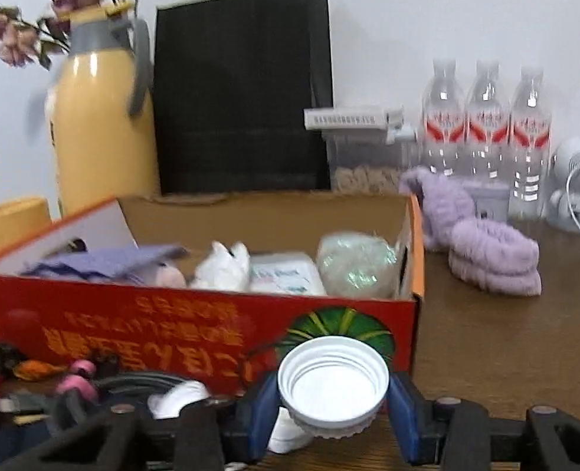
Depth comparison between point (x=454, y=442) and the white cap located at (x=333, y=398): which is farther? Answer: The white cap located at (x=333, y=398), by depth.
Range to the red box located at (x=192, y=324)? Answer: 22.6 centimeters, roughly.
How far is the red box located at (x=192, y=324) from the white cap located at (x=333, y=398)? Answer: The distance is about 11.9 centimeters.
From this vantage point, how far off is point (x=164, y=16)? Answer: The camera is 59.7 centimeters from point (x=164, y=16).
